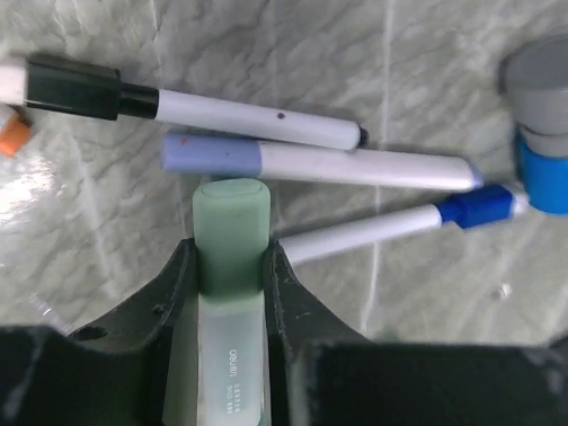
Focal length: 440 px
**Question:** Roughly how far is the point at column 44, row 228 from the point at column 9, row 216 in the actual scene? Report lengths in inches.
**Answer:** 0.4 in

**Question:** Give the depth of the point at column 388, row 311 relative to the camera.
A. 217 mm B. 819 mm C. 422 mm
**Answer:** A

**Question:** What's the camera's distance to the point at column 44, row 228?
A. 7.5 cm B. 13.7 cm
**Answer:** B

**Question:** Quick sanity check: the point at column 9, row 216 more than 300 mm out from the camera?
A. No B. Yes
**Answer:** A

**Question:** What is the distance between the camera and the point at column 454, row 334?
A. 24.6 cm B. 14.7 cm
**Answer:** A

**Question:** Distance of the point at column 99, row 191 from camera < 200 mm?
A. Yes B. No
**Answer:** A

